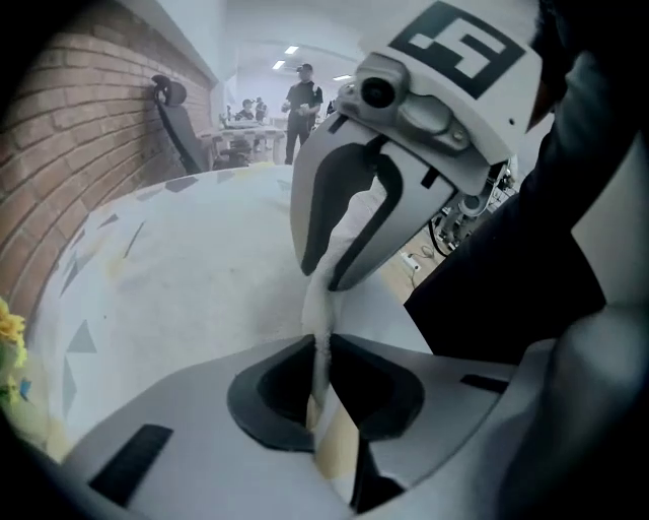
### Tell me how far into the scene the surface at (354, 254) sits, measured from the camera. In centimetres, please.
10.7 cm.

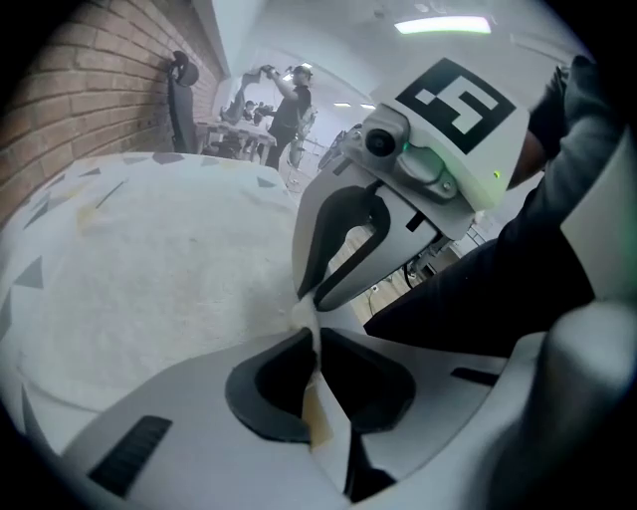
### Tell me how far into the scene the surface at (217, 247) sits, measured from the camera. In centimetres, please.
13.8 cm.

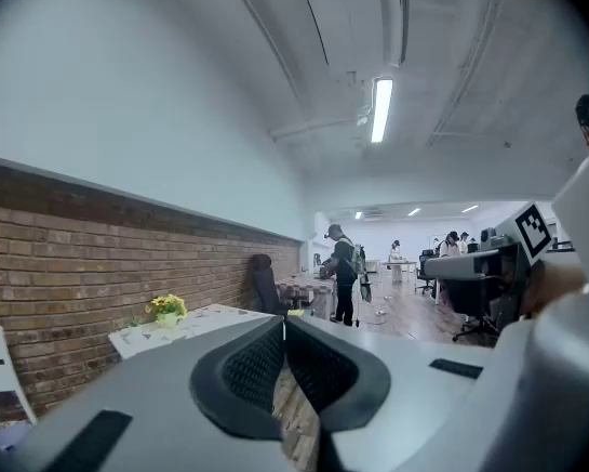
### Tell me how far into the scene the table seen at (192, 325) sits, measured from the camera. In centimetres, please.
74.4 cm.

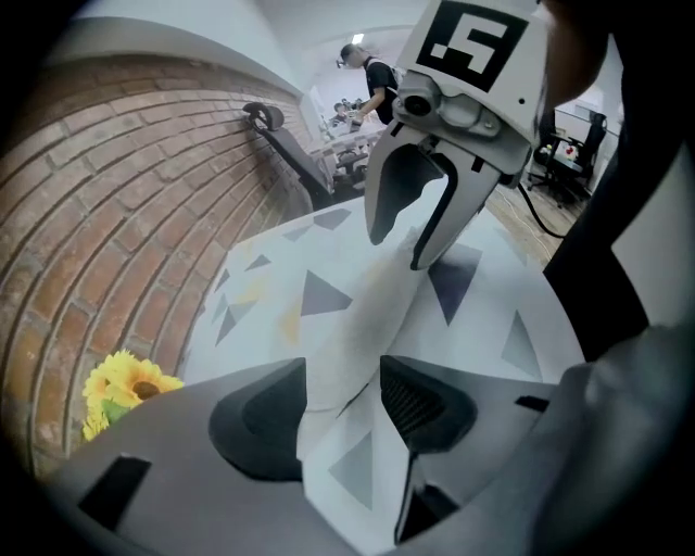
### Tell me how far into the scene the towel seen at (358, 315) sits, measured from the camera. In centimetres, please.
18.6 cm.

